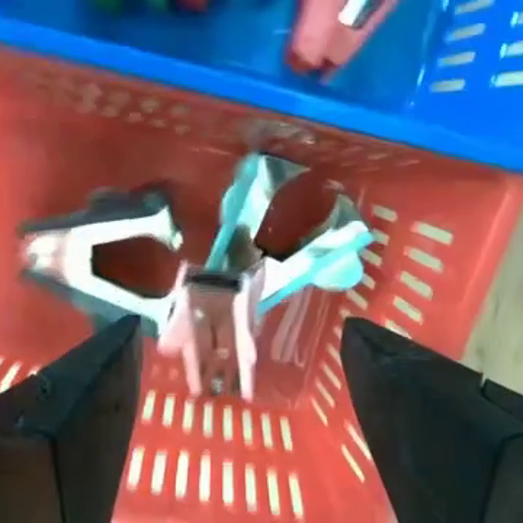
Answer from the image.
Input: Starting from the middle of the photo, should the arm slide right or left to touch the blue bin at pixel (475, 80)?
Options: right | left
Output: right
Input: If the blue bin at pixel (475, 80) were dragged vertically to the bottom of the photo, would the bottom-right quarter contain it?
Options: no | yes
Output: yes
